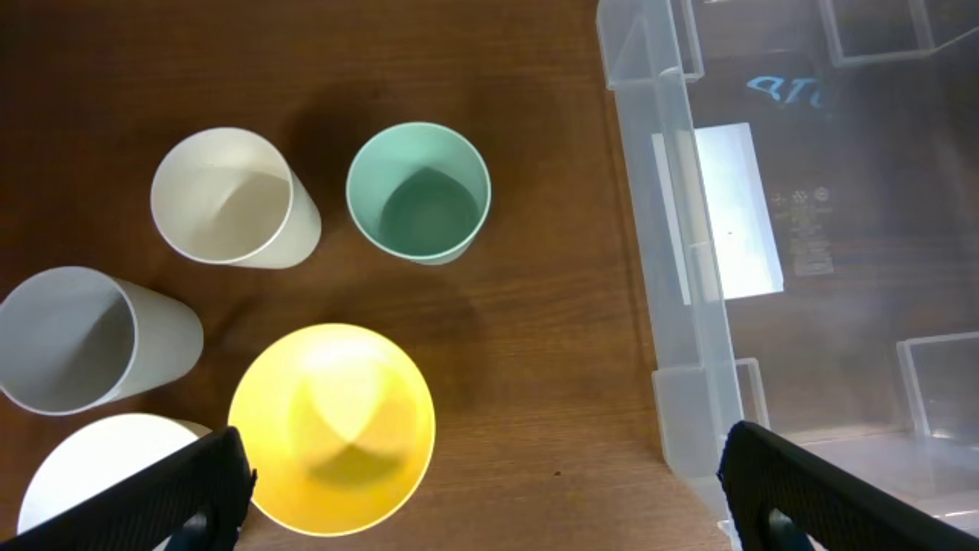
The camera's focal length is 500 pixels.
Which is closer to the gripper's fingertips, the grey cup @ (84, 340) or the yellow bowl @ (332, 429)? Format: JSON
Answer:
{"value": "yellow bowl"}
The green cup @ (416, 190) left of the hand? Format: JSON
Answer:
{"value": true}
i want the grey cup @ (84, 340) where the cream cup @ (231, 196) is. how far left/right, up/down and forward/back in camera terms? Measure in centimetres. A rough figure will do. Positive means right and up and forward. Format: JSON
Answer:
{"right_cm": 8, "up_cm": 9, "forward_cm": 2}
